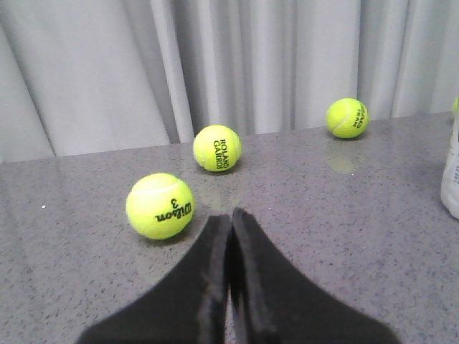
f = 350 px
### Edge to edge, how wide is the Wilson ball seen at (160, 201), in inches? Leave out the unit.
2.6

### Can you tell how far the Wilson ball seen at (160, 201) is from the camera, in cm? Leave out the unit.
33.8

